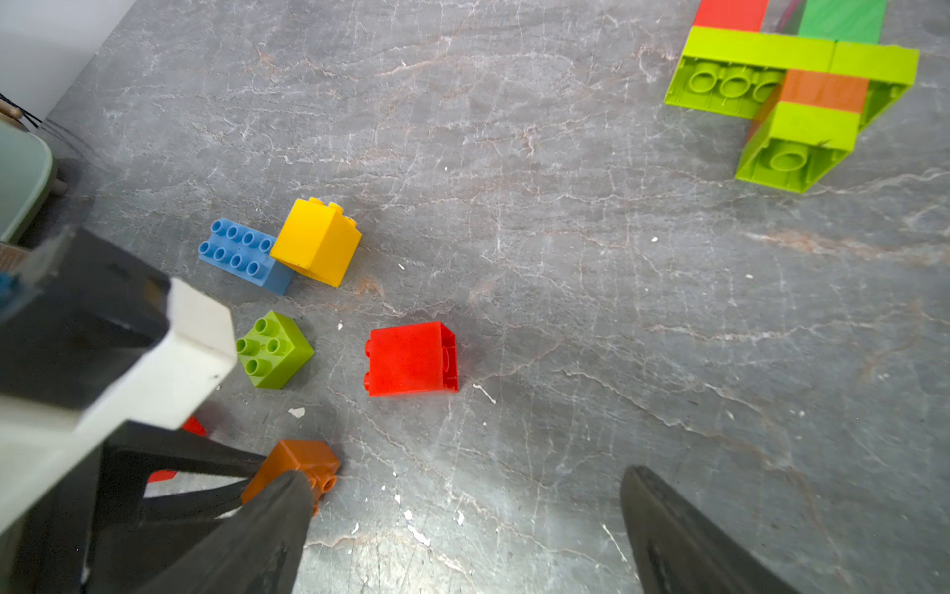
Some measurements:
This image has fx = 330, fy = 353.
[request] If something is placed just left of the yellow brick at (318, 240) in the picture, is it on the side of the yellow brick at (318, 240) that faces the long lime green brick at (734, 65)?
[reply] no
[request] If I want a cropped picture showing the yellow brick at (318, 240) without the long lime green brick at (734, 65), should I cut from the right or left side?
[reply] right
